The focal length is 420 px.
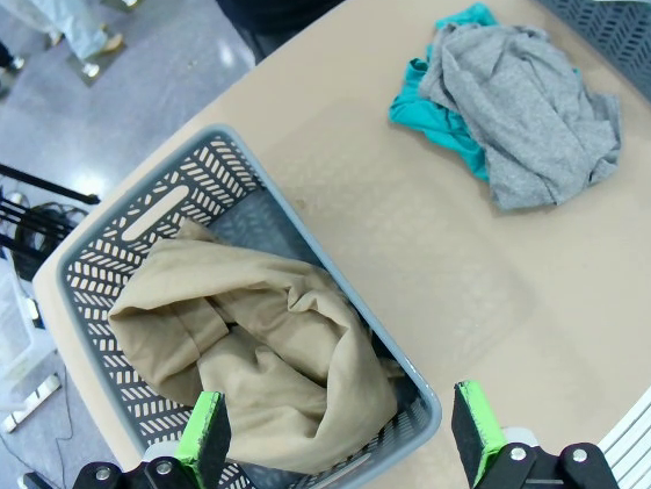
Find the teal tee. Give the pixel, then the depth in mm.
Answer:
(433, 117), 401 mm

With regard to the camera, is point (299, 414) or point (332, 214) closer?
point (299, 414)

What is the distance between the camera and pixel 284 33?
0.65 meters

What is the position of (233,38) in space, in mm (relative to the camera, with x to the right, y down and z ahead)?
(-382, -856, 1588)

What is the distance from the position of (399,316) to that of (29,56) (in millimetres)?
2713

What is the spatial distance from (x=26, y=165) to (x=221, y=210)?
191.8 cm

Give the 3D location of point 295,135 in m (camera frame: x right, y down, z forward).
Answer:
(-0.034, -0.124, 0.467)

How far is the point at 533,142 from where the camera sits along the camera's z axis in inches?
13.71

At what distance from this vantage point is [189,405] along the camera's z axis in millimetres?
391

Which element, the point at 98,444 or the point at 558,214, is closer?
the point at 558,214

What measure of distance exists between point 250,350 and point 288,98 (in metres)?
0.29

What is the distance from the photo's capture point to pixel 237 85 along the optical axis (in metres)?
0.50

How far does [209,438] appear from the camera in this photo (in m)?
0.10

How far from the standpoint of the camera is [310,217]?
1.450ft

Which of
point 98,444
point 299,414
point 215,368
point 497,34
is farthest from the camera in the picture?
point 98,444

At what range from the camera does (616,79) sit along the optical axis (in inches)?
15.83

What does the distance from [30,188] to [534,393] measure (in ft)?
7.04

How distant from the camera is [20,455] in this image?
139.5cm
